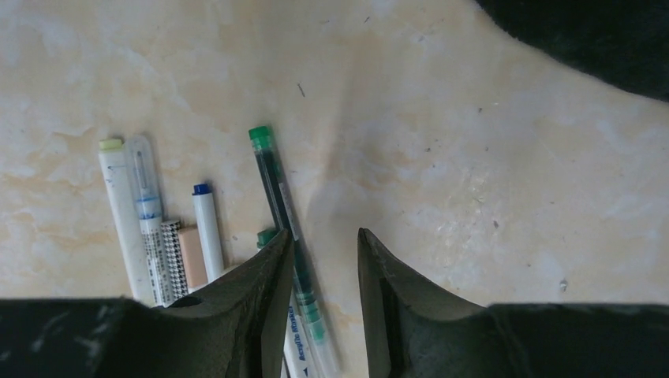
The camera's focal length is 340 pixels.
Input: Depth of the blue cap near <202, 189> from the viewer?
Output: It's roughly 175 millimeters from the lens.
Input: Distance between pixel <518, 294> and the pale yellow cap near <111, 144> please
Output: Somewhere around 221 millimeters.
Input: Can you estimate how far the blue cap near <202, 189> is from pixel <608, 277>?
Output: Estimated: 202 millimeters.
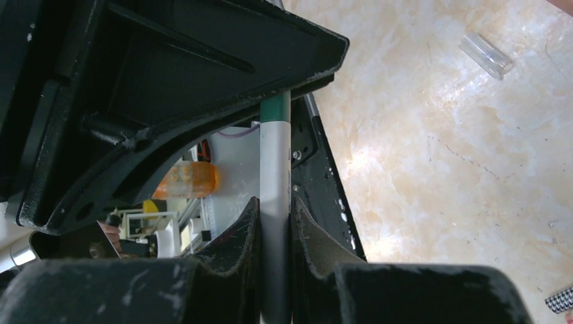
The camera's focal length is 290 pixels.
Input: Depth of the pen near <275, 163> from the viewer?
Output: It's roughly 115 millimeters from the lens.
Input: Distance between the pen near <275, 163> and pixel <538, 84> please
Output: Somewhere around 206 millimeters.
Input: Can you estimate how far pixel <404, 219> is from pixel <280, 277>?
Output: Estimated: 220 millimeters.
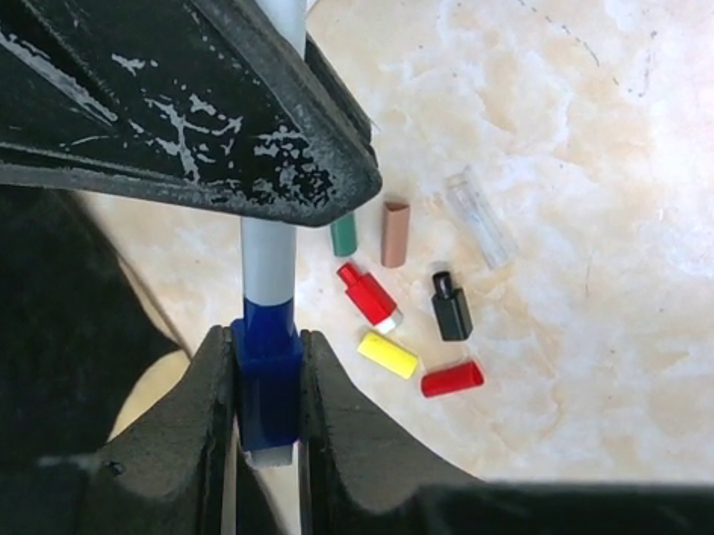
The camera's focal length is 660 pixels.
Input: Depth of the blue cap near <268, 395> from the viewer?
Output: It's roughly 119 millimeters from the lens.
Input: Distance between the blue cap near <268, 395> and the white-barrelled pen near <268, 244> please
Output: Somewhere around 30 millimeters.
Input: Can you estimate how far pixel <705, 268> is from pixel <596, 216>?
Output: Estimated: 44 millimeters.
